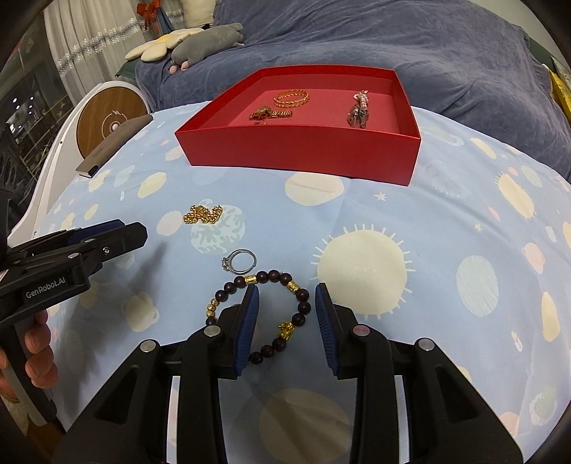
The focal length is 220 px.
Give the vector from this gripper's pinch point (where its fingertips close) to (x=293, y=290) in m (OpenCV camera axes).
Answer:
(0.004, 0.000, 0.004)

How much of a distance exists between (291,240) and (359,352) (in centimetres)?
10.2

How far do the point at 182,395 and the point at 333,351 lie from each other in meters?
0.05

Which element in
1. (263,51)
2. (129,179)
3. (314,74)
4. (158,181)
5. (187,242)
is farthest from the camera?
(263,51)

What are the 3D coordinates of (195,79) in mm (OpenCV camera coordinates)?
(-411, -692, 762)

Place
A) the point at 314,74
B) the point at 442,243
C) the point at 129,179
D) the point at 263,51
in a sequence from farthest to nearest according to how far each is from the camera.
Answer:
the point at 263,51, the point at 314,74, the point at 129,179, the point at 442,243

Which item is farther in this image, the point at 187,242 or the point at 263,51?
the point at 263,51

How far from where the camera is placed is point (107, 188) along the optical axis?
0.869 feet

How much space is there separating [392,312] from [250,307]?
0.277 feet

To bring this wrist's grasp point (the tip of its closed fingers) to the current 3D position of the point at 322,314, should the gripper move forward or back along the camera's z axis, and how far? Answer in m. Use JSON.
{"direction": "back", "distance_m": 0.031}

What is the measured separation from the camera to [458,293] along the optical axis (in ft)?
0.37

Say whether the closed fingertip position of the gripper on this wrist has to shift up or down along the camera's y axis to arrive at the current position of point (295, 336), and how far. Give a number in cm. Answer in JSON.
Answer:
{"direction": "down", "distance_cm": 2.5}

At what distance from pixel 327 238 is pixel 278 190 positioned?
0.210ft

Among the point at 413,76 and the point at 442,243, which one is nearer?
the point at 442,243

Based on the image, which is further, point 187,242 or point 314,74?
point 314,74

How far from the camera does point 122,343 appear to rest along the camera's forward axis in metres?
0.12

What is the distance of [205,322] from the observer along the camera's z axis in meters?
0.13

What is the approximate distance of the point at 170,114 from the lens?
0.39m

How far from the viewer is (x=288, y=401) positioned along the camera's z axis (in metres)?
0.10

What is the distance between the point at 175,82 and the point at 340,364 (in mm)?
1222

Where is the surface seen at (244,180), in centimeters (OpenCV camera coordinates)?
(-3.9, -4.9, 20.5)

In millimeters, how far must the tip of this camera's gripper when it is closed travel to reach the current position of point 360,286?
46

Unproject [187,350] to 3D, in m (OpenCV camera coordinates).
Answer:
(-0.034, 0.041, 0.062)

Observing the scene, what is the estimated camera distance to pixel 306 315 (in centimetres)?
12.5

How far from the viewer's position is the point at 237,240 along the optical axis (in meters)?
0.17

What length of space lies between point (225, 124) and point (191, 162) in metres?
0.09

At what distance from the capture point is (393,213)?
0.16 metres
